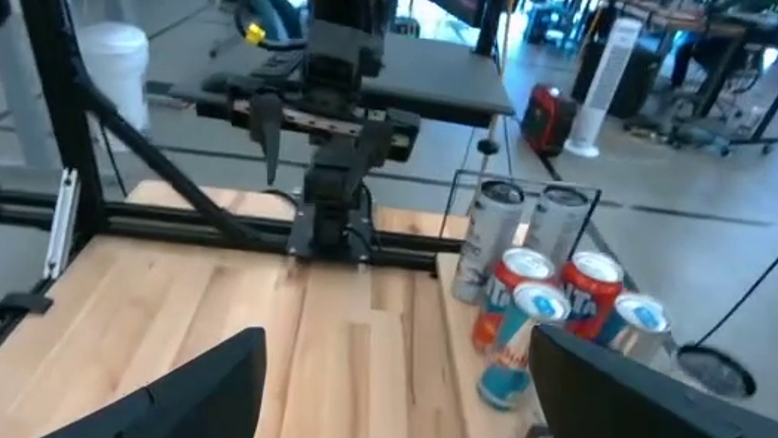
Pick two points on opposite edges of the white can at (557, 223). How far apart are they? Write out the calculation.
Physical span ≈ 5.9 cm
Edges: (533, 212), (579, 233)
Span in pixels = √((579 - 533)² + (233 - 212)²) = 51 px
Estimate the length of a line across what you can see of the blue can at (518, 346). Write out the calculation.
Physical span ≈ 13.8 cm
Edges: (490, 404), (549, 285)
Span in pixels = √((549 - 490)² + (404 - 285)²) = 133 px
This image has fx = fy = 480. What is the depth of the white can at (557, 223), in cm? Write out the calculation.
Depth = focal length × physical span / span in pixels = 480 × 5.9 / 51 = 55.5 cm
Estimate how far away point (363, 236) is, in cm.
75.3
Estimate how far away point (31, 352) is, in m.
0.545
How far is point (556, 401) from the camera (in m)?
0.094
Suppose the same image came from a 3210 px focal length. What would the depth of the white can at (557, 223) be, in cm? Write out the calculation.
Depth = focal length × physical span / span in pixels = 3210 × 5.9 / 51 = 371.4 cm
